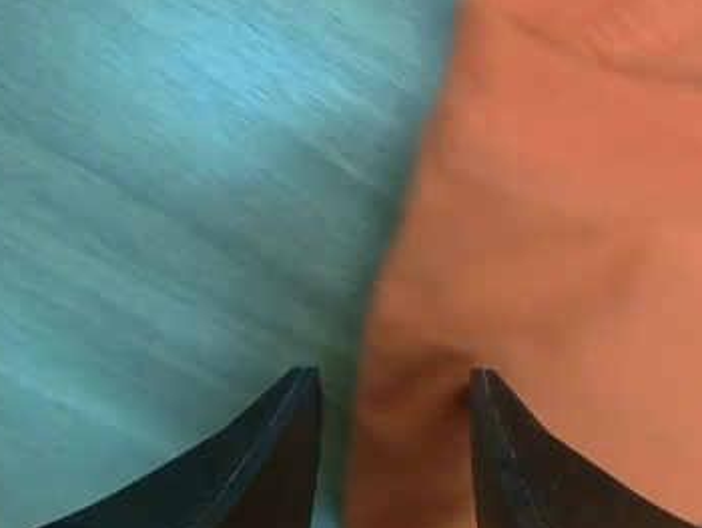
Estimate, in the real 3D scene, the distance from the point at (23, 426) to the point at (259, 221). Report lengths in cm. 6.1
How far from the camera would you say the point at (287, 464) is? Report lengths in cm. 11.1
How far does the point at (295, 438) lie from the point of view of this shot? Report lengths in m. 0.119
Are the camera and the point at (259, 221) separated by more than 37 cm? no
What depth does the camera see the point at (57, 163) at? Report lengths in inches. 6.0
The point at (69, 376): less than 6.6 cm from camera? no
